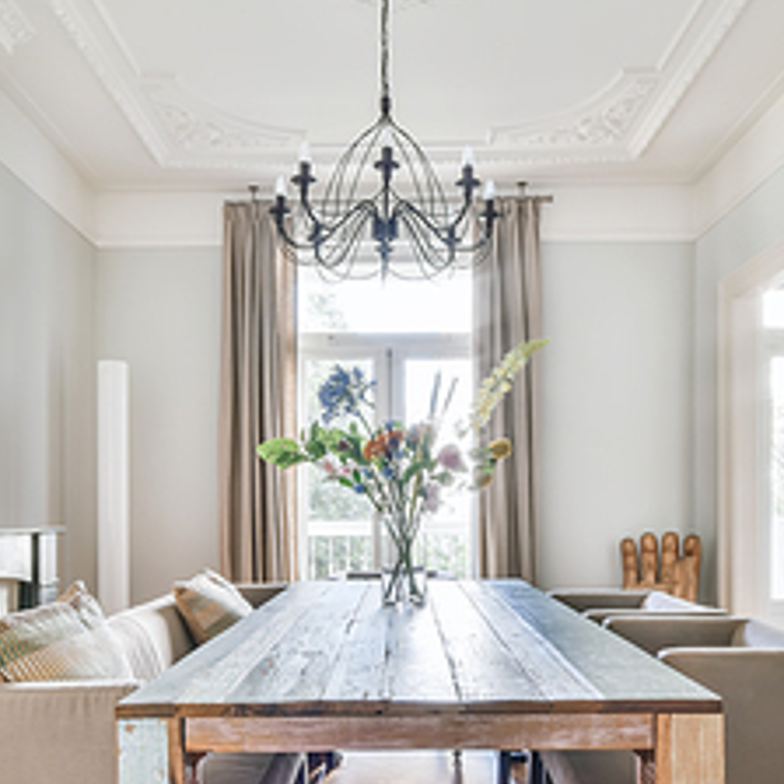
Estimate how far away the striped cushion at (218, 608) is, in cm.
247.9
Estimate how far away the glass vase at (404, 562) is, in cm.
237.3
